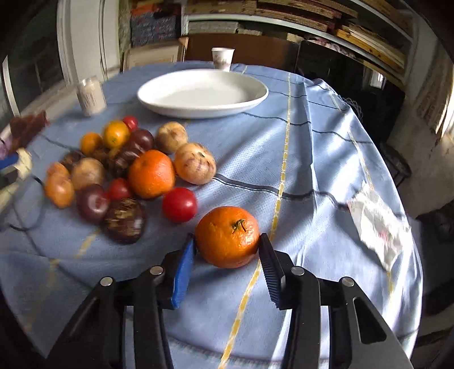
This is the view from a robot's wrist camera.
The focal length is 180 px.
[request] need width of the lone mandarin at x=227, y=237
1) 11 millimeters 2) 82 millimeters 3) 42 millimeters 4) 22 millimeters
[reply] 3
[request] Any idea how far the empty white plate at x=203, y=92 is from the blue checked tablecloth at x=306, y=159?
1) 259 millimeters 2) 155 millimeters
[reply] 1
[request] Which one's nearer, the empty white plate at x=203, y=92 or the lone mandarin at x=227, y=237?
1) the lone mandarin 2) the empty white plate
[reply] 1
